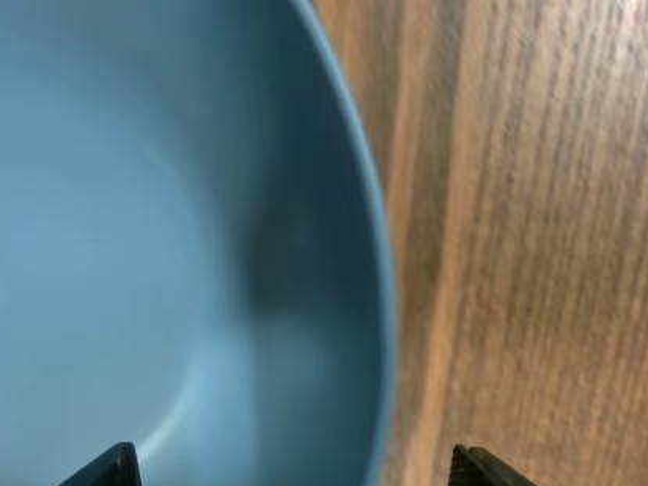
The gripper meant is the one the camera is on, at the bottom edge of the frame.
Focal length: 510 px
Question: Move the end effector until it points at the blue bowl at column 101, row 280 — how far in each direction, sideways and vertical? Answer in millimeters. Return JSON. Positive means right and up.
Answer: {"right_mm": -54, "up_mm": 16}

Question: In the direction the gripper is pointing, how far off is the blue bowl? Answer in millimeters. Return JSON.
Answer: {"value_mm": 49}

